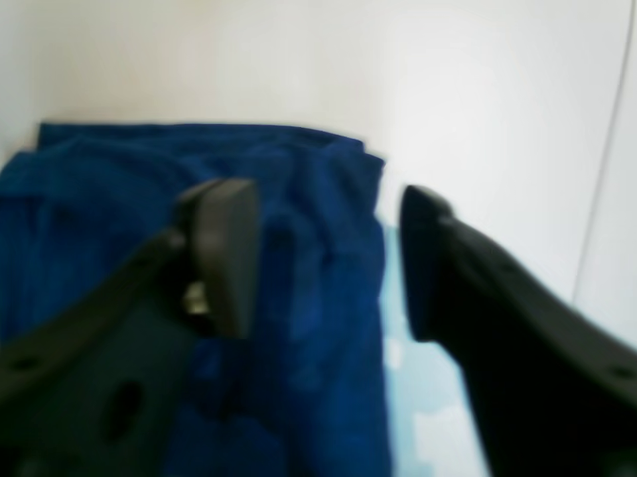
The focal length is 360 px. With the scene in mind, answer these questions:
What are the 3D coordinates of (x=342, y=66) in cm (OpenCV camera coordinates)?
(1.3, -9.0, 18.9)

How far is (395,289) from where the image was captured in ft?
0.647

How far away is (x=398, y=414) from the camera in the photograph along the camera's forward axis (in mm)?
206

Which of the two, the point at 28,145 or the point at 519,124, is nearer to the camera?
the point at 519,124

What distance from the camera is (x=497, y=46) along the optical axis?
173mm

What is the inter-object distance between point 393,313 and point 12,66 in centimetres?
27.9

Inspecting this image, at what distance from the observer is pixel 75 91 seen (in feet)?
0.727

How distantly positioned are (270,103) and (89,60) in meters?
0.116

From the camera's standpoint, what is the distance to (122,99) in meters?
0.216

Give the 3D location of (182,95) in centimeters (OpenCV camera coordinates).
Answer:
(-7.8, -8.2, 20.8)

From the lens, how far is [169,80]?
209 millimetres

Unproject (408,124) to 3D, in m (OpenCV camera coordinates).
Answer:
(0.046, -0.059, 0.186)

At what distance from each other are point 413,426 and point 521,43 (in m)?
0.208

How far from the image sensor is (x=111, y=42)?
213mm

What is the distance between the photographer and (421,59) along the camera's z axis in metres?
0.181

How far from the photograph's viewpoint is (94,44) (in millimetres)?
215

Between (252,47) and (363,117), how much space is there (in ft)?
0.236

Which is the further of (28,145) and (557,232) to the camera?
(28,145)

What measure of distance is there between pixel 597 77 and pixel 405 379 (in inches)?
7.02

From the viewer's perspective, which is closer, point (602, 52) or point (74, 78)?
point (602, 52)

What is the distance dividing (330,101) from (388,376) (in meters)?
0.154
